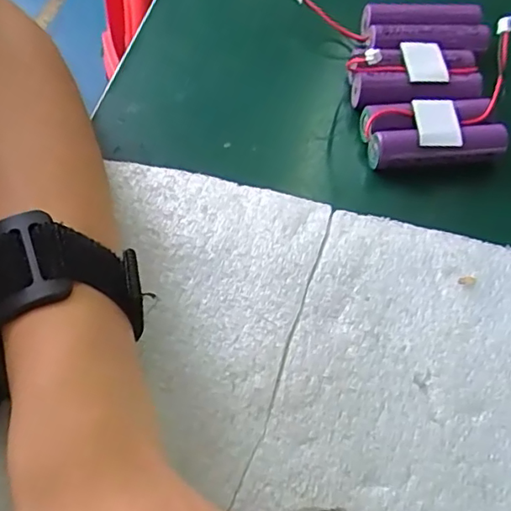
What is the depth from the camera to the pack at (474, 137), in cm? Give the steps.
Opposite edges: (367, 141), (507, 129)
Physical size across the line of sight ≈ 7.2 cm
Apparent size = √((507 − 367)² + (141 − 129)²) = 141 px
Focal length ≈ 550 px
Distance = focal length × physical size / apparent size = 550 × 7.2 / 141 = 28.1 cm
